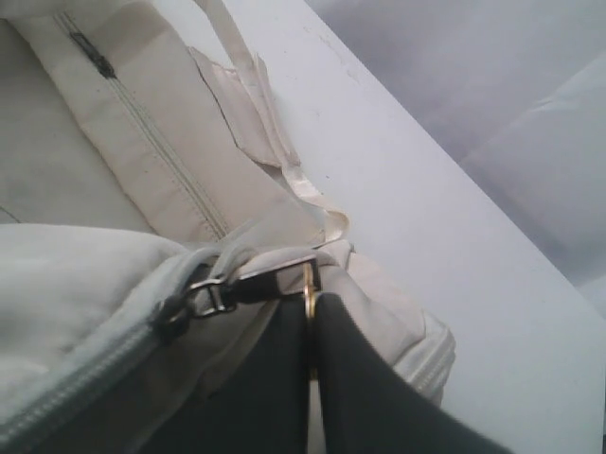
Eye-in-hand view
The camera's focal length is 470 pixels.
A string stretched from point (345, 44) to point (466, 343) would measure 43.2 centimeters.
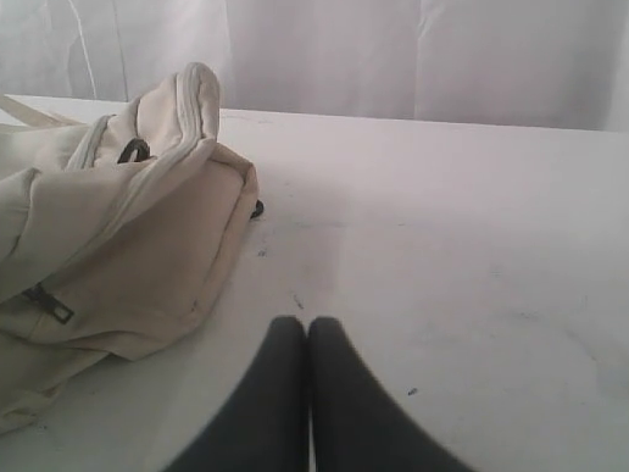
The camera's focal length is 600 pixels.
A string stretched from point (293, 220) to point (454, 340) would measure 19.3 centimeters.
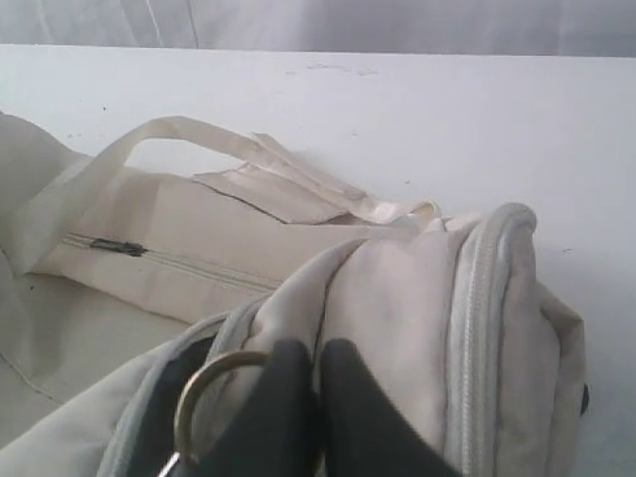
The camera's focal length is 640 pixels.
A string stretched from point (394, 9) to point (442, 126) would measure 19.2 centimeters.
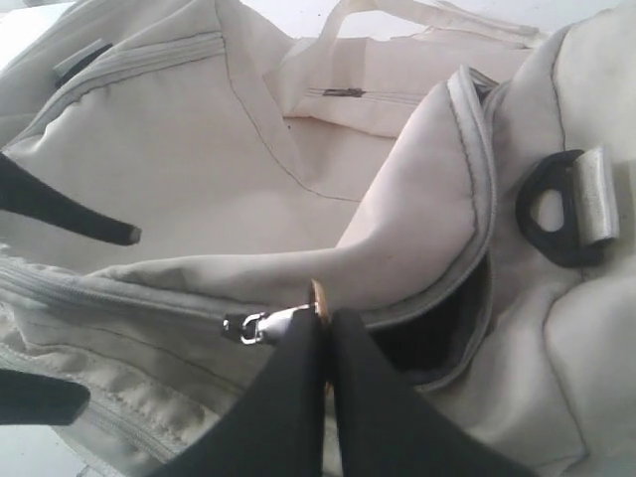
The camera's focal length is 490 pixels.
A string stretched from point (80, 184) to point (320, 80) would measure 20.8 centimeters.
